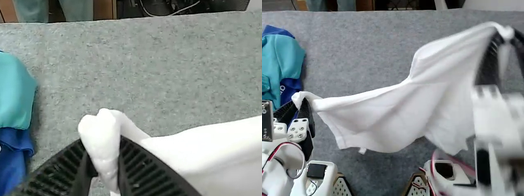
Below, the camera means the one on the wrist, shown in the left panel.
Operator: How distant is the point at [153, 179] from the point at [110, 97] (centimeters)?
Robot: Just about 35.9 centimeters.
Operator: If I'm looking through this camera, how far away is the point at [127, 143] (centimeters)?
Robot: It's about 12.4 centimeters away.
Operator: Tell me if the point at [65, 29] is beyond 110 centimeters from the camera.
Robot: No.
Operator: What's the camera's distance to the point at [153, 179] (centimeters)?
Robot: About 10.1 centimeters from the camera.
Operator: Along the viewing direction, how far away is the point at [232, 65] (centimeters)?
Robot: It's about 50.6 centimeters away.
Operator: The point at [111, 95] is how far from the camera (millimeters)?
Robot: It's about 458 millimeters away.
